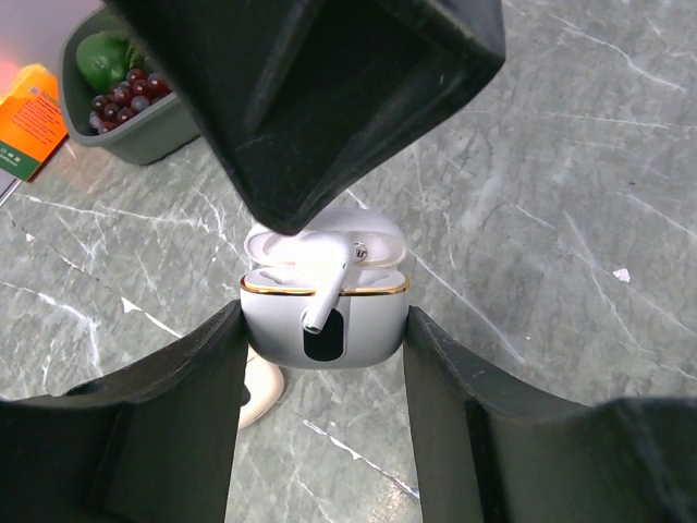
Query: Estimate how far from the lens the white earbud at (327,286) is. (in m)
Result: Estimated at 0.125 m.
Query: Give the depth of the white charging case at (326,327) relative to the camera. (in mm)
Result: About 129 mm.
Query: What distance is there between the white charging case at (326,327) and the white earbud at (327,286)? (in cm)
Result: Best guess: 1.3 cm.
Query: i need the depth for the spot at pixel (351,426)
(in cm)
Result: Somewhere near 27.3 cm.
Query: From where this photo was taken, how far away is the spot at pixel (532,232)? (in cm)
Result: I'd estimate 28.9 cm.
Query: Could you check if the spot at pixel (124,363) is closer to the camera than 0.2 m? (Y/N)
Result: N
